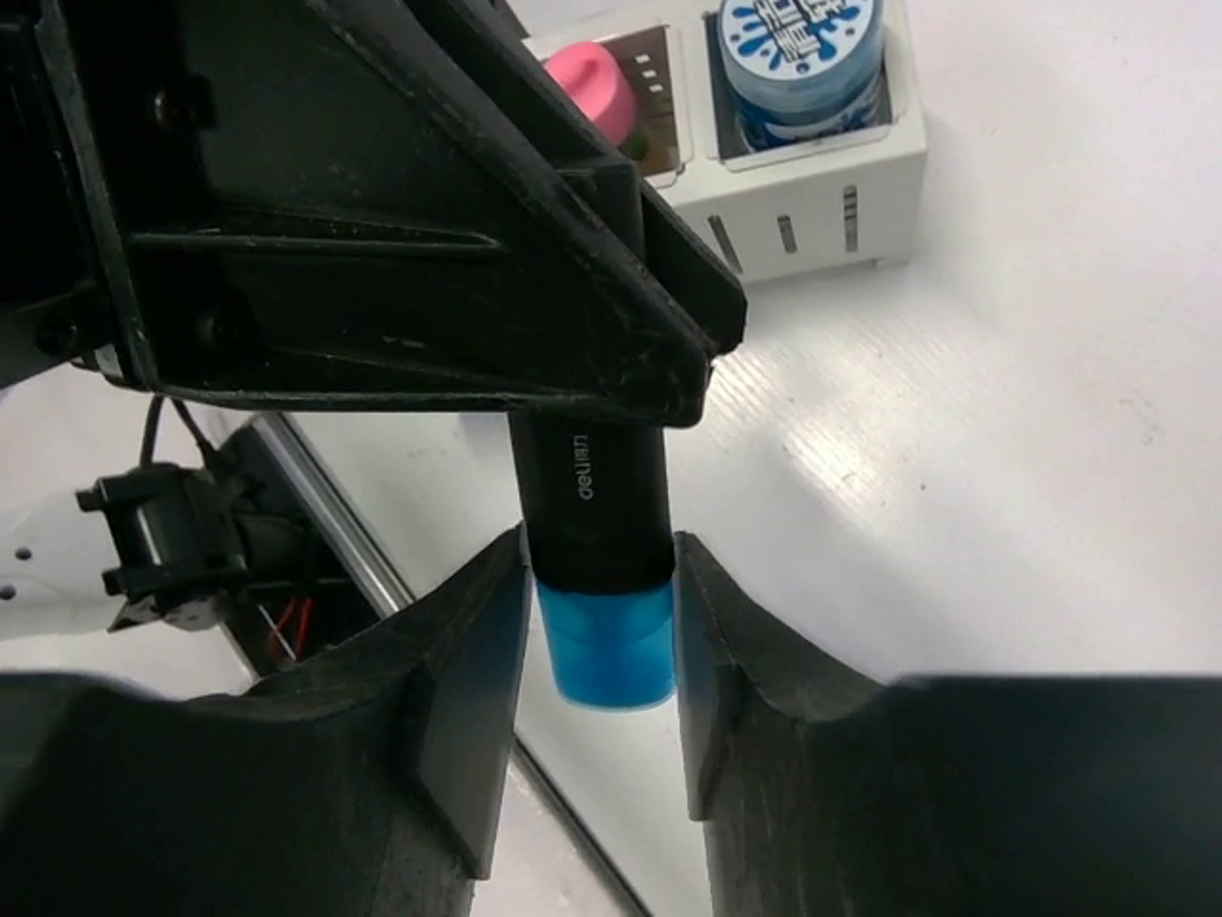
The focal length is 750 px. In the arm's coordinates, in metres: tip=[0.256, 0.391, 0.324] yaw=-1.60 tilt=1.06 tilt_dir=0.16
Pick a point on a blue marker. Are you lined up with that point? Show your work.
Blue marker: pixel (596, 554)
Spot straight below the gripper: (598, 549)
Error right in the picture ~ 0.005 m
Error up in the picture ~ -0.001 m
Picture right, in the arm's axes = (cos(yaw), sin(yaw)) = (cos(-1.60), sin(-1.60)) = (-0.029, -1.000)
Picture up, in the arm's axes = (-sin(yaw), cos(yaw)) = (1.000, -0.029)
Move = error right * picture right + error up * picture up = 0.005 * (-0.029, -1.000) + (-0.001) * (1.000, -0.029) = (-0.001, -0.005) m
Goal = tip + move = (0.256, 0.391) + (-0.001, -0.005) = (0.255, 0.386) m
Length of the move = sqrt((-0.001)**2 + (-0.005)**2) = 0.005 m
Lined up (within 0.02 m)? 0.005 < 0.02, so yes
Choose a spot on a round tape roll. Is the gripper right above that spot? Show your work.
Round tape roll: pixel (799, 58)
Spot straight below the gripper: (598, 549)
Error right in the picture ~ 0.031 m
Error up in the picture ~ 0.192 m
Picture right, in the arm's axes = (cos(yaw), sin(yaw)) = (cos(-1.60), sin(-1.60)) = (-0.029, -1.000)
Picture up, in the arm's axes = (-sin(yaw), cos(yaw)) = (1.000, -0.029)
Move = error right * picture right + error up * picture up = 0.031 * (-0.029, -1.000) + 0.192 * (1.000, -0.029) = (0.191, -0.037) m
Goal = tip + move = (0.256, 0.391) + (0.191, -0.037) = (0.447, 0.354) m
Length of the move = sqrt(0.191**2 + (-0.037)**2) = 0.195 m
Lined up (within 0.02 m)? 0.195 >= 0.02, so no
